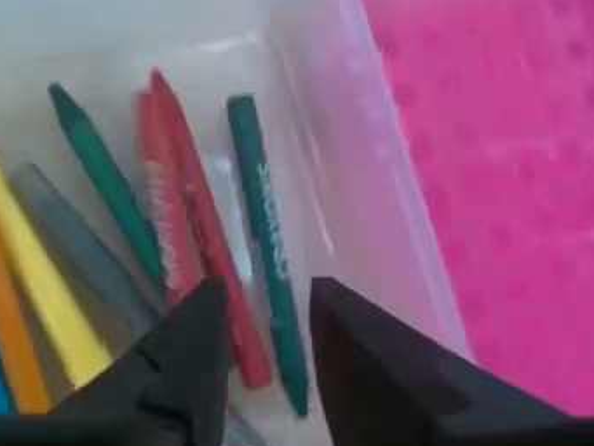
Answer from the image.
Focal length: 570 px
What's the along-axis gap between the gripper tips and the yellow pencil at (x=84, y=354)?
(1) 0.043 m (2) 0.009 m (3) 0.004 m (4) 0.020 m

(4) 0.020 m

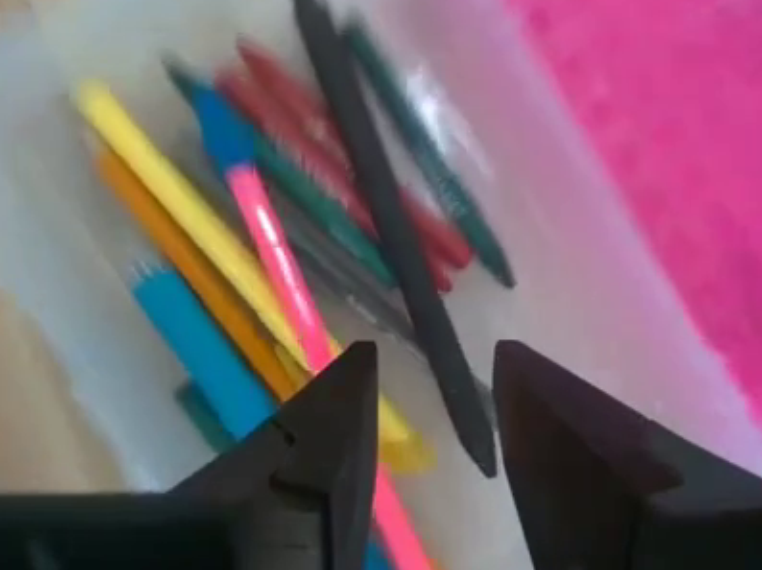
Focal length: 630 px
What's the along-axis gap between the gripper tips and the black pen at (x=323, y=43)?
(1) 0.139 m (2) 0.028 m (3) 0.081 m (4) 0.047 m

(3) 0.081 m

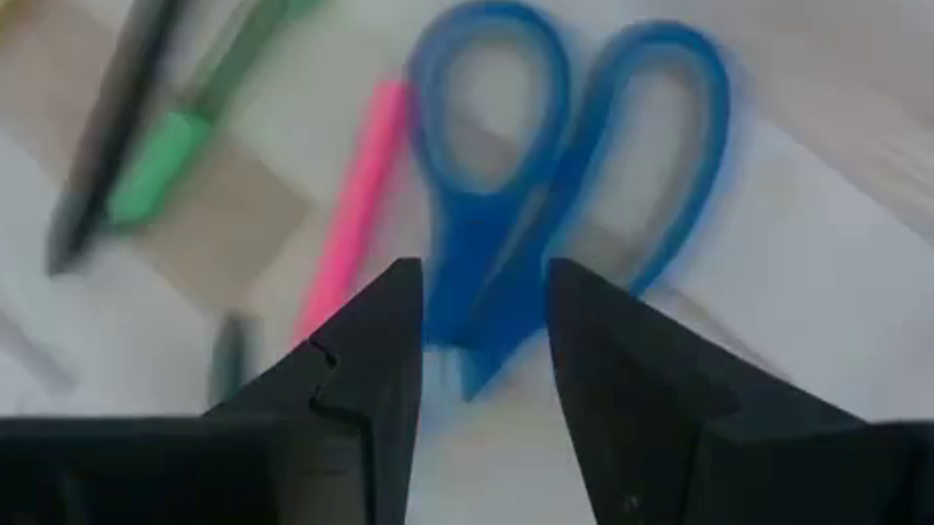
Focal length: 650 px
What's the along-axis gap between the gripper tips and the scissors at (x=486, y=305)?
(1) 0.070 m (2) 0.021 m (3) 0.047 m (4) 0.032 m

(3) 0.047 m

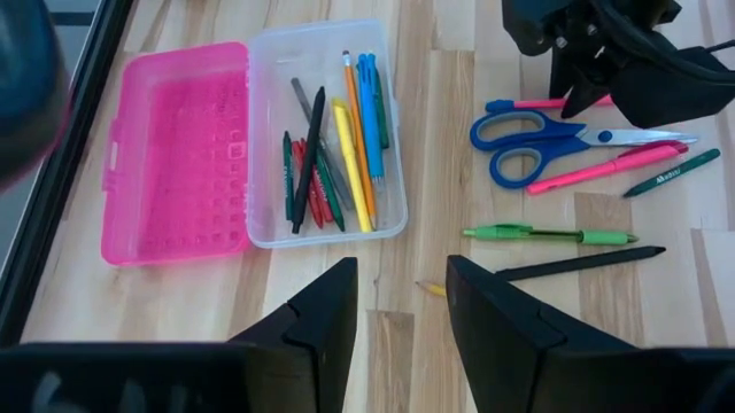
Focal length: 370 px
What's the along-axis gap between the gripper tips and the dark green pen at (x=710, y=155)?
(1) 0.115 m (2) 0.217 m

(2) 0.217 m

